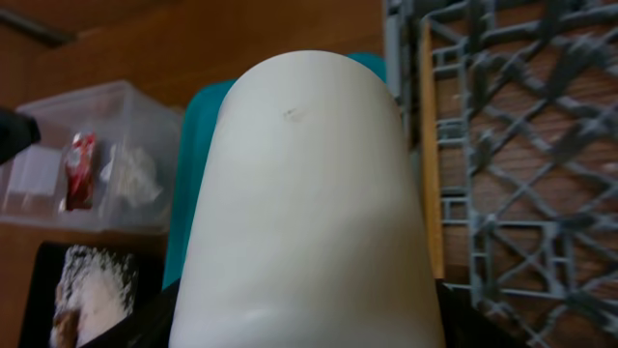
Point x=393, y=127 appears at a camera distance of 9.0 centimetres.
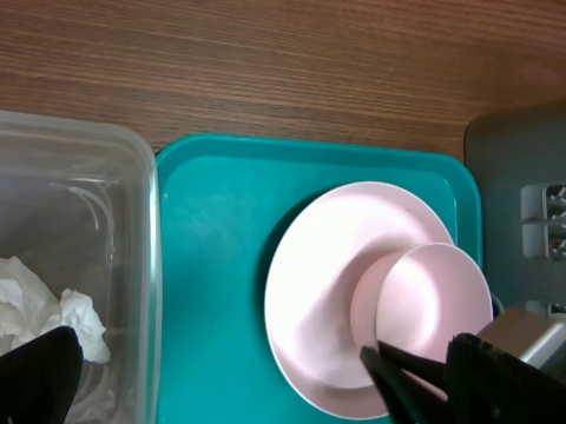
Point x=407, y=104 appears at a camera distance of 36.2 centimetres.
